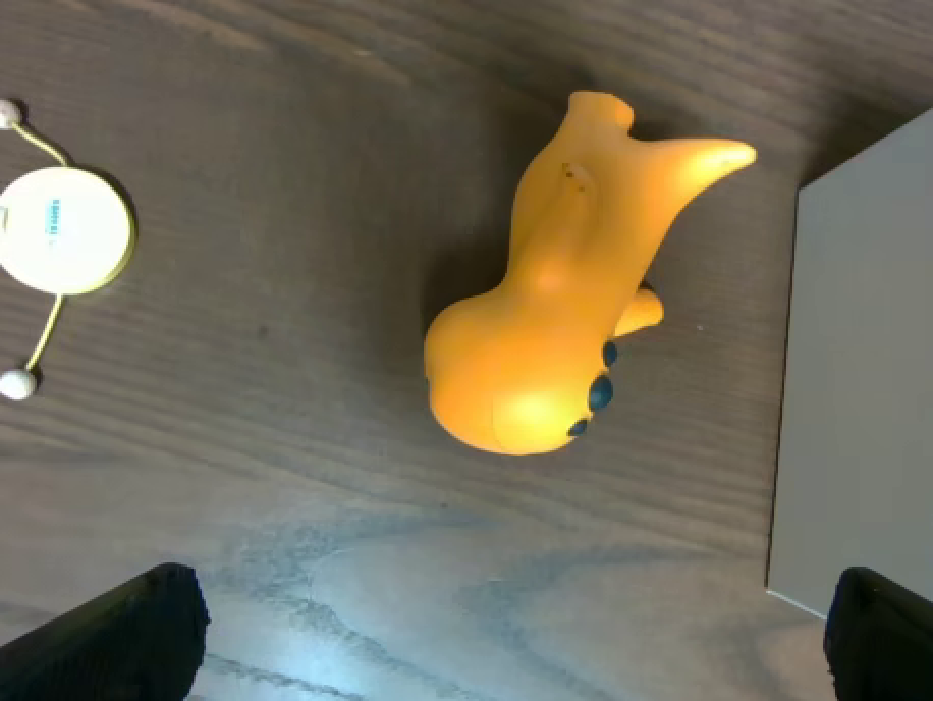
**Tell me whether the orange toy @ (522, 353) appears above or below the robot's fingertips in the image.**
Above.

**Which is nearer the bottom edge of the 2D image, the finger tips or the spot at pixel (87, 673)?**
The spot at pixel (87, 673).

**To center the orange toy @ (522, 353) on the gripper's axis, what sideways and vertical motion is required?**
Right by 6 millimeters, down by 22 millimeters.

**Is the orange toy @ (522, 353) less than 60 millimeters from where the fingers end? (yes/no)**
No.

